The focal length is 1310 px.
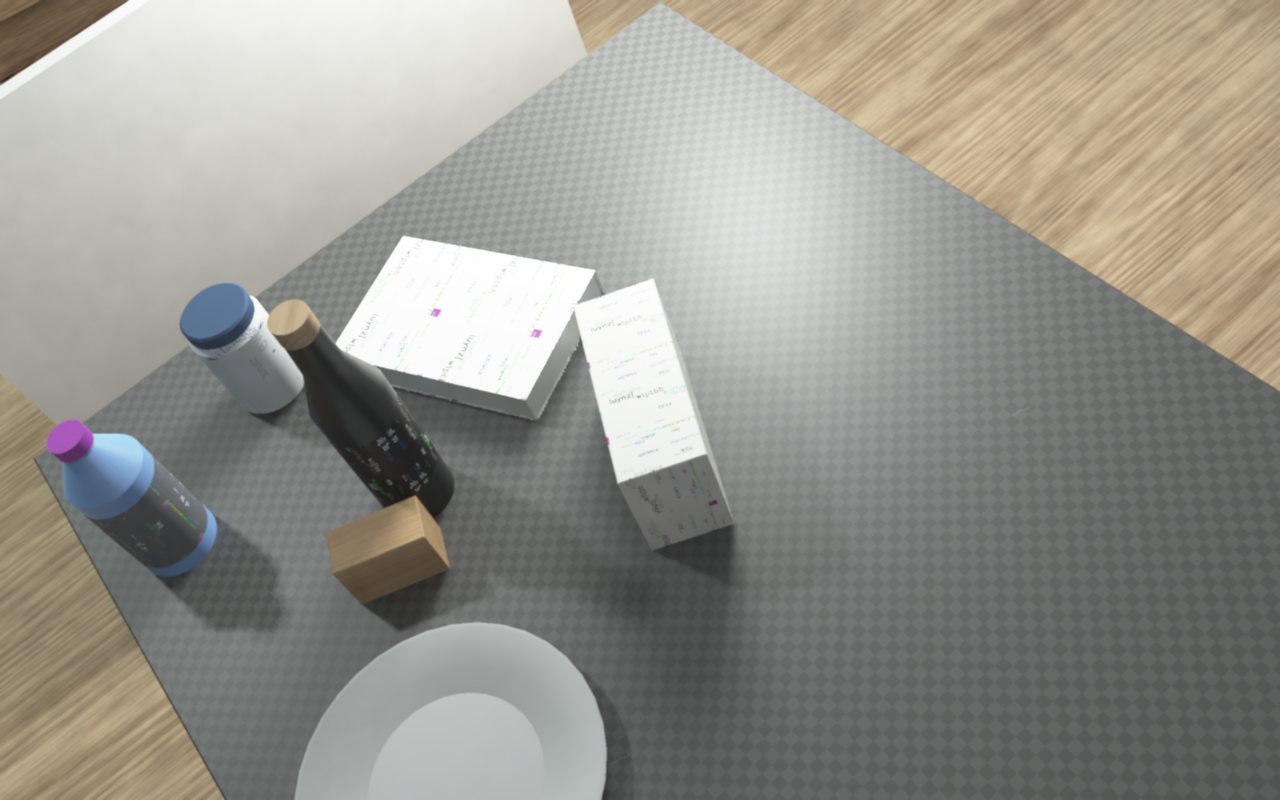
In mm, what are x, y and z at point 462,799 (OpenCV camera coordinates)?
(-121, 272, 893)

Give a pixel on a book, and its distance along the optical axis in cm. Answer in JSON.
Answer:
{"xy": [471, 325], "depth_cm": 110.3}

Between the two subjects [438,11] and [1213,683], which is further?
[438,11]

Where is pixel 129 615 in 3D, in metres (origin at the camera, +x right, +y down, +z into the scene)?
(-0.412, 0.174, 1.060)

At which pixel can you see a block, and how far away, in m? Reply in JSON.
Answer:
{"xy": [387, 550], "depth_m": 0.967}

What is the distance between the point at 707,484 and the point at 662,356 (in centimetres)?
10.0

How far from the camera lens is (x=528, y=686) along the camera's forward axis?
0.92 m

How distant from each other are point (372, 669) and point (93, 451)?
0.26 m

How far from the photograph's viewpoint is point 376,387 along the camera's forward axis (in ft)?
3.06

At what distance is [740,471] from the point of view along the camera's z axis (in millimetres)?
991

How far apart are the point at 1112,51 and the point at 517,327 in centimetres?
136.0

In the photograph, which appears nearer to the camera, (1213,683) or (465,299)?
(1213,683)

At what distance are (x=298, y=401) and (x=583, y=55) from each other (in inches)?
27.38

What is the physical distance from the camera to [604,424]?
0.93 m

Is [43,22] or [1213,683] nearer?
[1213,683]

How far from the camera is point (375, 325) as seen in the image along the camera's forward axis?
1131 millimetres

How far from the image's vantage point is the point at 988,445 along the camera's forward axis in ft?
3.12

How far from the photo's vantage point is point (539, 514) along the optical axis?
1.01 meters

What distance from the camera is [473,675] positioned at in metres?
0.94
